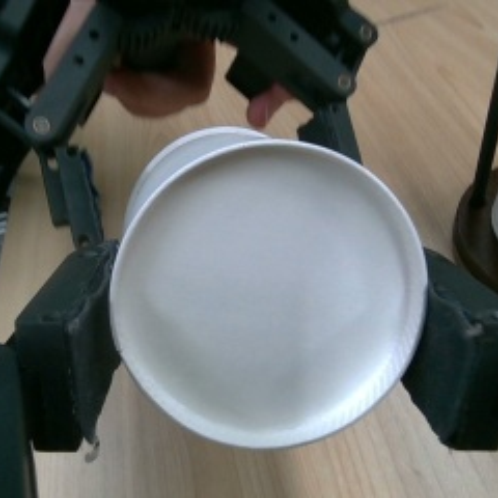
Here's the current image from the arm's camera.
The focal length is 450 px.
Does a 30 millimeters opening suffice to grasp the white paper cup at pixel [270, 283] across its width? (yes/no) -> no
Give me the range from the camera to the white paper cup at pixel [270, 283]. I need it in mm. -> roughly 82 millimeters
